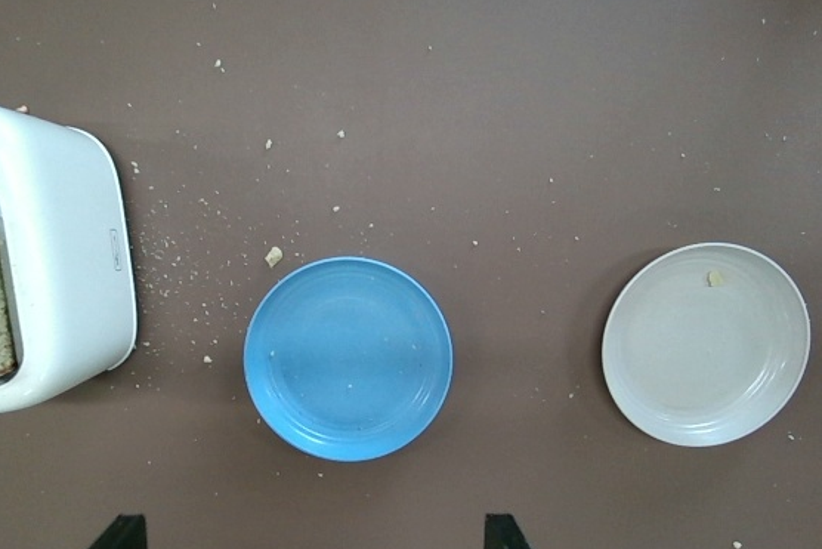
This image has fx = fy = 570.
the blue plate, width
[A] 90 millimeters
[B] 197 millimeters
B
How far does the camera sit from the blue plate?
[A] 559 millimeters
[B] 156 millimeters
[C] 366 millimeters
[D] 239 millimeters
A
